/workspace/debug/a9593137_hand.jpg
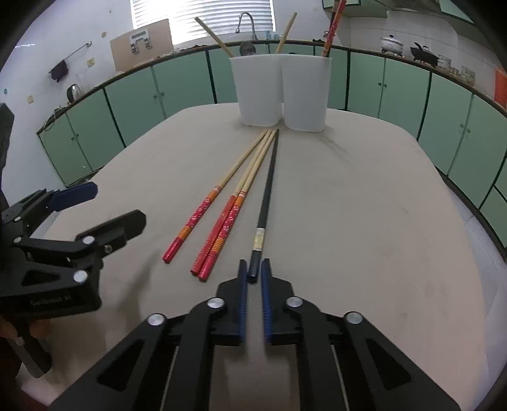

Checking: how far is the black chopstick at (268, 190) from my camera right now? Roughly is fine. The black chopstick at (268, 190) lies at roughly 18 centimetres from the camera.
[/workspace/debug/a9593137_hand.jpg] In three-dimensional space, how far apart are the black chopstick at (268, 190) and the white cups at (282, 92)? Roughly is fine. Measured in 3D, the distance from the black chopstick at (268, 190) to the white cups at (282, 92) is 18 centimetres.
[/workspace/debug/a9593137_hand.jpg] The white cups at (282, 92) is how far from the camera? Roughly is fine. Looking through the camera, the white cups at (282, 92) is about 25 centimetres away.
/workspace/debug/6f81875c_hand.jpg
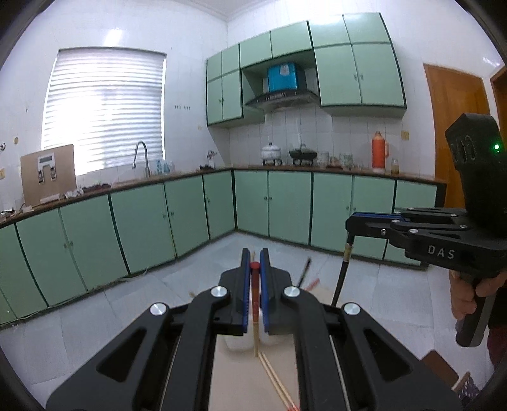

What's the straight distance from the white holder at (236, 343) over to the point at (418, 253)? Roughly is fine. Measured point to point, the white holder at (236, 343) and the point at (418, 253) are 39 centimetres apart.
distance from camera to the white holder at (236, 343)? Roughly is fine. From where the picture was taken, the white holder at (236, 343) is about 34 centimetres away.
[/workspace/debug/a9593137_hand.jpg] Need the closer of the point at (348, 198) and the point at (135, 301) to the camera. Between the point at (348, 198) and the point at (135, 301), the one more in the foreground is the point at (135, 301).
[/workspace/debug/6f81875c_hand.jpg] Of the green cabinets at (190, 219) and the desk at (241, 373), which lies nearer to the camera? Comparing how far the green cabinets at (190, 219) and the desk at (241, 373) are from the camera, the nearer is the desk.
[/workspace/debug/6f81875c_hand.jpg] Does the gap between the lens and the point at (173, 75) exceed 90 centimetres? Yes
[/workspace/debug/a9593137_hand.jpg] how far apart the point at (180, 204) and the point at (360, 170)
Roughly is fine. In the real scene, the point at (180, 204) and the point at (360, 170) are separated by 20 centimetres, point to point.
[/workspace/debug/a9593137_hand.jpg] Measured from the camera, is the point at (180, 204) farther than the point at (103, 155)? No
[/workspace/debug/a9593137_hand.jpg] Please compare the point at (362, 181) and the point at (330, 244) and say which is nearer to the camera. Of the point at (362, 181) and the point at (330, 244), the shallower in depth is the point at (330, 244).
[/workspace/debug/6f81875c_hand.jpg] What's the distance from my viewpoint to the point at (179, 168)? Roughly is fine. The point at (179, 168) has a depth from the camera of 222 centimetres.
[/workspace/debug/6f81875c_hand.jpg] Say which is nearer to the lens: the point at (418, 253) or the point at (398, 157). Measured from the camera, the closer of the point at (418, 253) and the point at (398, 157) is the point at (418, 253).
